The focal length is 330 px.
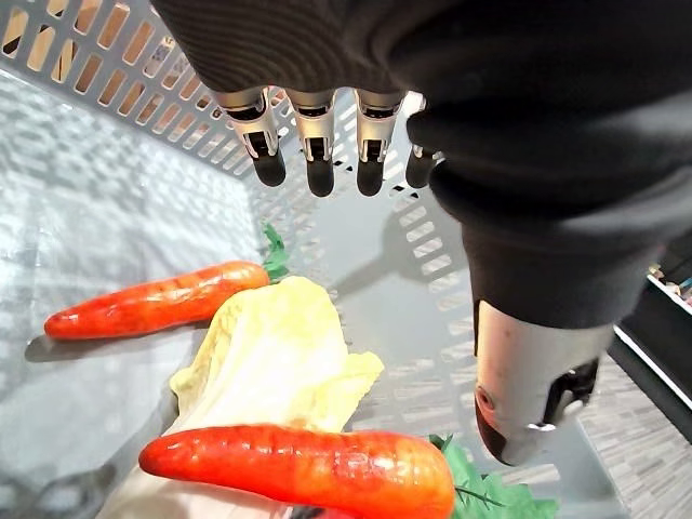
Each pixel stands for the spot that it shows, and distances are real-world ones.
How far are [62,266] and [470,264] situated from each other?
23.6 cm

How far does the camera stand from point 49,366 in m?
0.169

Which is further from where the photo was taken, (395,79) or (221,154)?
(221,154)

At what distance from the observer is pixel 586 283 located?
66mm

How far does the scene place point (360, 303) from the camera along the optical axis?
0.826ft

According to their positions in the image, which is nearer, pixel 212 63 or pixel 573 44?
pixel 573 44

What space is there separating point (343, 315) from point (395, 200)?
9.7cm

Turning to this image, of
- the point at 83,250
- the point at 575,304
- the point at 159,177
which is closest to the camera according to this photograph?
the point at 575,304

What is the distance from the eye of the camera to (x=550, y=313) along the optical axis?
72 mm

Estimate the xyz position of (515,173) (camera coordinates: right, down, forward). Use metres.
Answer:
(0.028, -0.017, 0.058)

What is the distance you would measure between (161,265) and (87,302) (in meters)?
0.064

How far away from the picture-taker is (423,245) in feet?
0.748

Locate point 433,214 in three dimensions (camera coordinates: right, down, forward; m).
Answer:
(0.054, -0.038, 0.225)

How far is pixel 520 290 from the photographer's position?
0.073m

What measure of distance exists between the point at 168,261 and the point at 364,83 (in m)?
0.208

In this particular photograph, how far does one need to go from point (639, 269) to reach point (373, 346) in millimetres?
187

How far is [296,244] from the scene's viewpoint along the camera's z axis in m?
0.302

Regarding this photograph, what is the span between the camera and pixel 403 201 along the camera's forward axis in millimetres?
241

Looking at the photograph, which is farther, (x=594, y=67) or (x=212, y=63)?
(x=212, y=63)

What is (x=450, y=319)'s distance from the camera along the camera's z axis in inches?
8.31

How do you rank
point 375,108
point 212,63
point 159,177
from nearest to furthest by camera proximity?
point 212,63 < point 375,108 < point 159,177

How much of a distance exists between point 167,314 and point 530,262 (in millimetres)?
209

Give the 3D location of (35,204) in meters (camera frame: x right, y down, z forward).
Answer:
(-0.199, -0.040, 0.202)
